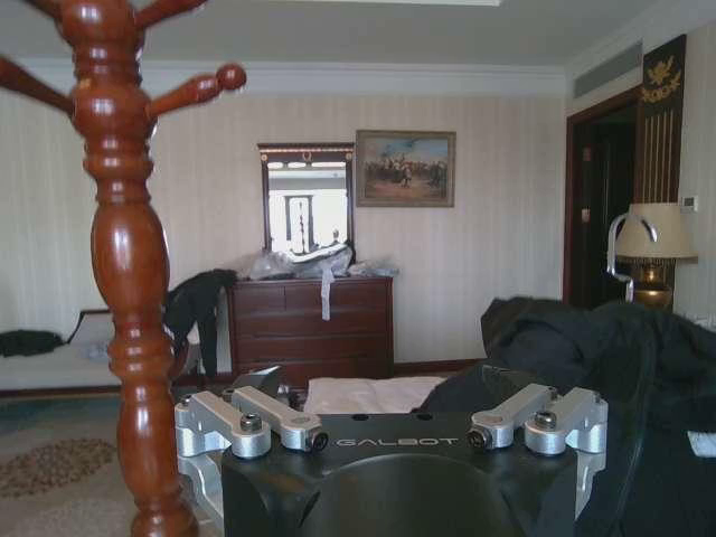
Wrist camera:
what depth is pixel (658, 77) at
No need to be exact. Use a full sentence.
From where the picture was taken, pixel (658, 77) is about 2.7 metres away.
what depth is pixel (79, 363) at
No need to be exact. Use a full sentence.
From where the picture was taken, pixel (79, 363) is about 2.9 metres away.
what depth is pixel (561, 250) at
No need to be exact. Use a full sentence.
From where the picture was taken, pixel (561, 250) is about 3.8 metres away.
what depth is pixel (31, 500) at
No need to be exact. Use a full sentence.
From where the picture was taken, pixel (31, 500) is about 2.0 metres away.
